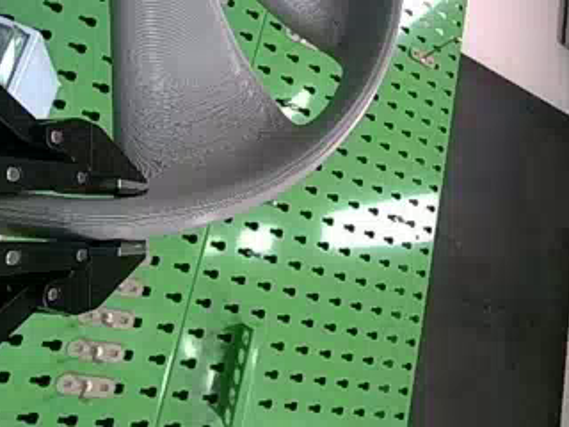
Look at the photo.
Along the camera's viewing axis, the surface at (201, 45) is 6.3 in out.
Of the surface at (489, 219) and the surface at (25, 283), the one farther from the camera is the surface at (489, 219).
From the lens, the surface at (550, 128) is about 44.6 in away.
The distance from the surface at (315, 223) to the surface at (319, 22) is 21.9 in.
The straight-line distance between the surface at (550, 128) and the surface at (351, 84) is 49.0 in.
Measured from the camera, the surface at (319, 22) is 7.9 in away.
